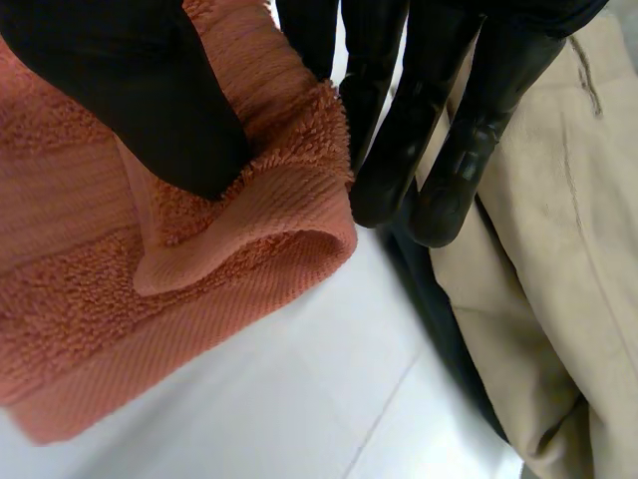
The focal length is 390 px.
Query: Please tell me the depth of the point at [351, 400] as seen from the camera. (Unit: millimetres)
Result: about 191 mm
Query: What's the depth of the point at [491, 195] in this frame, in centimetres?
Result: about 17.9 cm
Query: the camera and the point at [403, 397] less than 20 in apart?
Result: yep
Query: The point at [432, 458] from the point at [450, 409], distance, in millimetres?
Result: about 31 mm
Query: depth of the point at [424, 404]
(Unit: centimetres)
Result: about 22.2 cm
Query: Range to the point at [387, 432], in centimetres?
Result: about 20.1 cm
